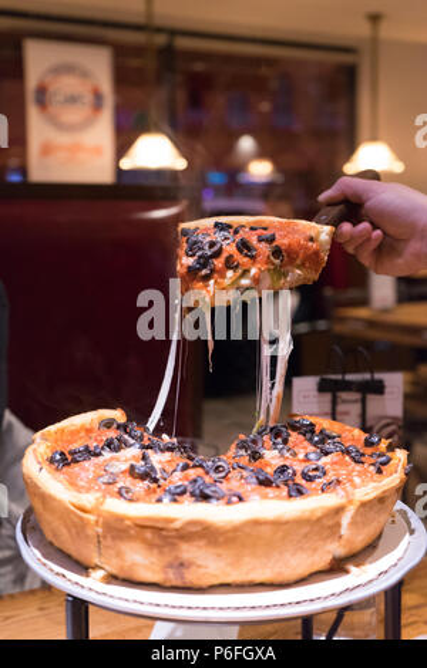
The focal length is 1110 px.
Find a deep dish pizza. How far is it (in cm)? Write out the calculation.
Position in the image: (211, 501)
Opposite edges: (29, 495), (393, 501)
Span in the image = sqrt((393 - 29)**2 + (501 - 495)**2) = 364 px
True span ~ 27.0 cm
Distance from the camera = focal length * true span / span in the image = 1110 * 27.0 / 364 = 82.3 cm
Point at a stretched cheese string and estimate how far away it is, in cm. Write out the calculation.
Position in the image: (167, 371)
Opposite edges: (153, 429), (180, 300)
Span in the image = sqrt((180 - 153)**2 + (429 - 300)**2) = 132 px
True span ~ 12.4 cm
Distance from the camera = focal length * true span / span in the image = 1110 * 12.4 / 132 = 104.3 cm
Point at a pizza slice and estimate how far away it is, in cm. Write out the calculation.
Position in the image: (251, 253)
Opposite edges: (178, 257), (329, 248)
Span in the image = sqrt((329 - 178)**2 + (257 - 248)**2) = 151 px
True span ~ 12.9 cm
Distance from the camera = focal length * true span / span in the image = 1110 * 12.9 / 151 = 94.8 cm
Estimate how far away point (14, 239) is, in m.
1.181
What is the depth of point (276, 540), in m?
0.790
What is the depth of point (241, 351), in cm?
103.5
